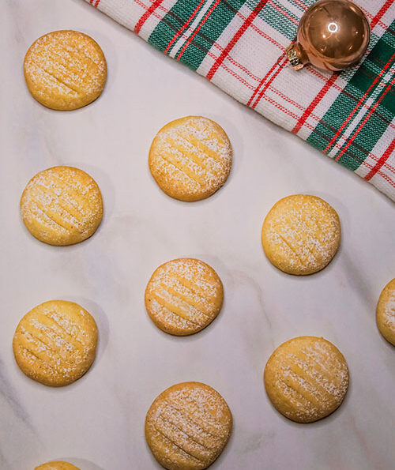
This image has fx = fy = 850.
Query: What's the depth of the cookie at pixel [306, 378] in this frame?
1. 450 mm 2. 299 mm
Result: 1
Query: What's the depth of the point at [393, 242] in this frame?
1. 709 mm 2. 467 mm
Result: 2
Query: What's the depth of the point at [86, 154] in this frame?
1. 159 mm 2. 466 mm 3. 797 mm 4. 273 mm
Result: 2
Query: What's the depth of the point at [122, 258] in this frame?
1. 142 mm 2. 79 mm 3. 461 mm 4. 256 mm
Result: 3
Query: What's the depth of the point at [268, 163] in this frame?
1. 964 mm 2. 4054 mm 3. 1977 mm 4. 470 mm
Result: 4
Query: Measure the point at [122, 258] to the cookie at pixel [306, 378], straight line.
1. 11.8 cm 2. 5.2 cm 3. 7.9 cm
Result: 1
